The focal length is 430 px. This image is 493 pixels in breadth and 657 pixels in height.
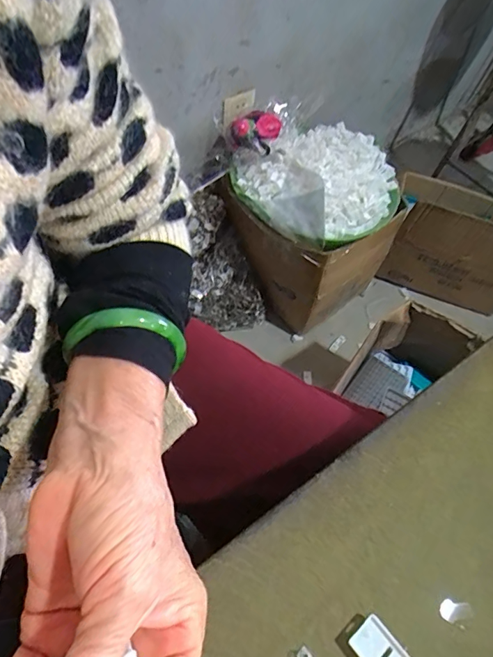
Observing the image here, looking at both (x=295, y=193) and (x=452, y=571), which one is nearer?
(x=452, y=571)

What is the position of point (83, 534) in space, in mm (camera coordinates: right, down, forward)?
(-65, 82, 172)

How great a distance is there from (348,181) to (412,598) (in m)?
0.875

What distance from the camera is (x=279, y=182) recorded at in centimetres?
94.2

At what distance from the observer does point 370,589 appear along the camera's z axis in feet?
0.794

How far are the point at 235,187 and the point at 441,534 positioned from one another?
2.796 ft

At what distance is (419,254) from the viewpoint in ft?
3.797

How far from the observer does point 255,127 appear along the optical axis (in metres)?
0.956

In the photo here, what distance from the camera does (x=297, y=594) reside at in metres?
0.236

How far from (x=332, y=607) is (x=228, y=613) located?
57mm

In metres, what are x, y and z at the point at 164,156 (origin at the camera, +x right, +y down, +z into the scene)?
(-0.055, -0.116, 0.292)

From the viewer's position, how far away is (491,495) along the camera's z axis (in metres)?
0.276

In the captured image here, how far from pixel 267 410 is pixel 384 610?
162 millimetres

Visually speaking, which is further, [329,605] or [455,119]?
[455,119]

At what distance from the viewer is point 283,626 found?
0.228 m

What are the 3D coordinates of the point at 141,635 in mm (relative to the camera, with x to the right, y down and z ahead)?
(-45, 131, 184)

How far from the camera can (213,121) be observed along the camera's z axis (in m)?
0.963

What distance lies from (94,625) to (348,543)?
15.3 centimetres

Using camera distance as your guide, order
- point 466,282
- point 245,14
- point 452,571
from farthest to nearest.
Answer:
point 466,282
point 245,14
point 452,571

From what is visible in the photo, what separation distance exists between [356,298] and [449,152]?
1.903 feet

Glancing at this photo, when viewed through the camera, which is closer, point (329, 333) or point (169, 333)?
point (169, 333)

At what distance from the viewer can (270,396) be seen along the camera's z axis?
36.9 cm

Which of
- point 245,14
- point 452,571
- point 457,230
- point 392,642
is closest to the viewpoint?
point 392,642
